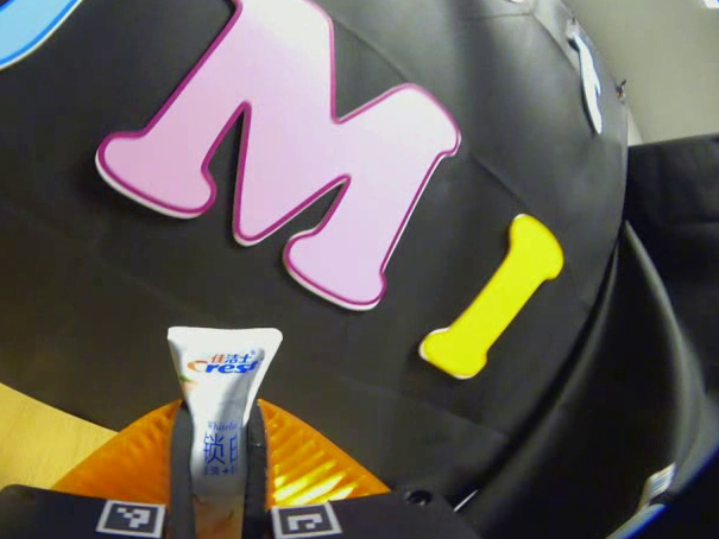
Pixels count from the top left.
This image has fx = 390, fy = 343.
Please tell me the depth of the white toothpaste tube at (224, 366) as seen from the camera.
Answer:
It's about 12.9cm away.
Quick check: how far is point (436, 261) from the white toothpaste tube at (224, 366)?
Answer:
About 42.9cm, straight-line.
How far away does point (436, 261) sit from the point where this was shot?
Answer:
Depth: 52.6cm.
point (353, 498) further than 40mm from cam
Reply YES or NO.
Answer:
YES
